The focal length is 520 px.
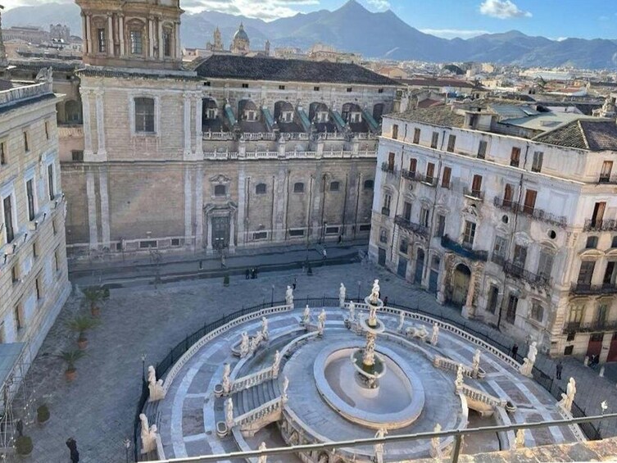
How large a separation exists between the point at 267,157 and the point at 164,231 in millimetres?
12002

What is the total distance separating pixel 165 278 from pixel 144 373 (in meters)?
15.0

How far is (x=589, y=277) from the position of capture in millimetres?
33802

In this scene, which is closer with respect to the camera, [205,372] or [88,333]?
[205,372]

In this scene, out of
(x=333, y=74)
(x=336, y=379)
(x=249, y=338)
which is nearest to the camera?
(x=336, y=379)

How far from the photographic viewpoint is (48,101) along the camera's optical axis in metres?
31.7

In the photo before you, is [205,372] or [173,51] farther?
[173,51]

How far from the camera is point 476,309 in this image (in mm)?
39737

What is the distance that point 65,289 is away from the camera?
38.5m

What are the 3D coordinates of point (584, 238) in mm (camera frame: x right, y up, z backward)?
(17255, -462, -32859)

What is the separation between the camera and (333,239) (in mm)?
56206

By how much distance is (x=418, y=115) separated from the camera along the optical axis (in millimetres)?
44654

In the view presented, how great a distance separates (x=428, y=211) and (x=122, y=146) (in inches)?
1046

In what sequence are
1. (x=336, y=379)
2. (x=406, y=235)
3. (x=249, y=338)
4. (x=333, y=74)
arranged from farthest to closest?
(x=333, y=74)
(x=406, y=235)
(x=249, y=338)
(x=336, y=379)

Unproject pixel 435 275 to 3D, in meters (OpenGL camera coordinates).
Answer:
(10.47, -3.65, -43.29)

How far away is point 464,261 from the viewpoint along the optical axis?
39919mm

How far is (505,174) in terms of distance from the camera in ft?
120

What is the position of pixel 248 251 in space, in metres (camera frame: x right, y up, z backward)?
(-5.89, -2.02, -51.53)

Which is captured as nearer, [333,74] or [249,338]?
[249,338]

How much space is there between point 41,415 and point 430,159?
3203 centimetres

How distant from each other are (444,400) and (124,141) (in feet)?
111

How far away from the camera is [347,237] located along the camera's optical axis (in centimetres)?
5687

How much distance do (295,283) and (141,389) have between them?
721 inches
